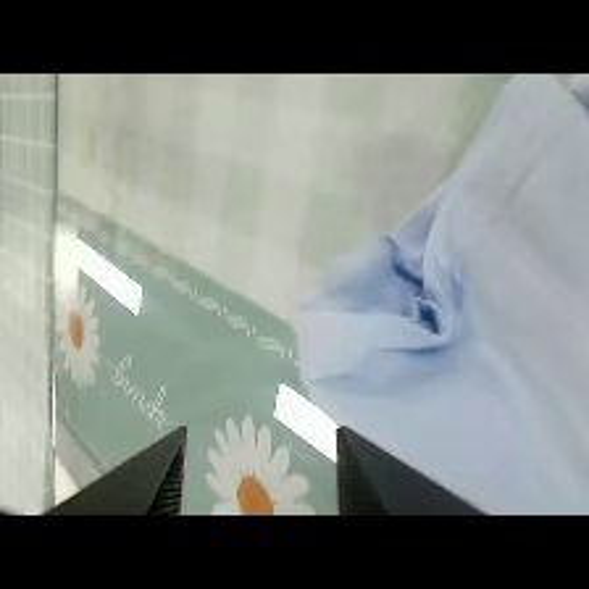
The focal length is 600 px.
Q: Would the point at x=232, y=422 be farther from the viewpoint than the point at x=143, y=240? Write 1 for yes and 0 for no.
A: 0
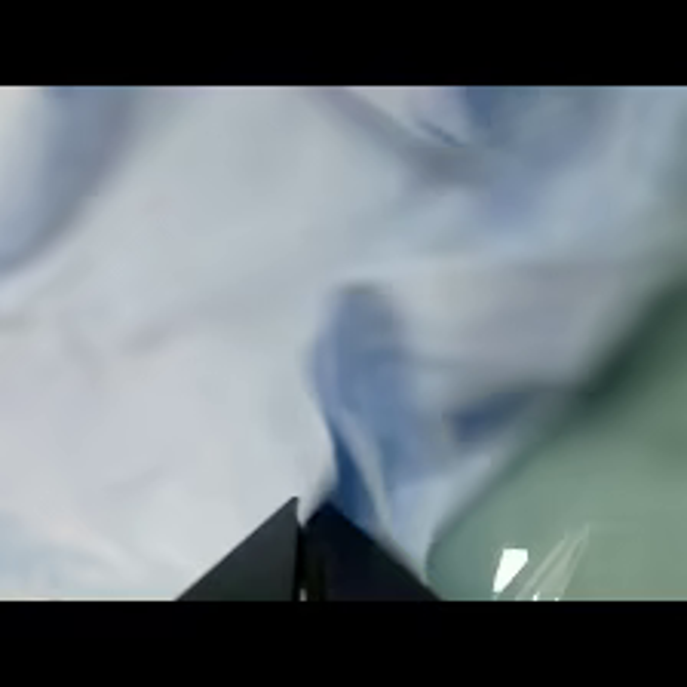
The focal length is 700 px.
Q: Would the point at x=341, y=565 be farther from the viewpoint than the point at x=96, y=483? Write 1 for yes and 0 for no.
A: 0
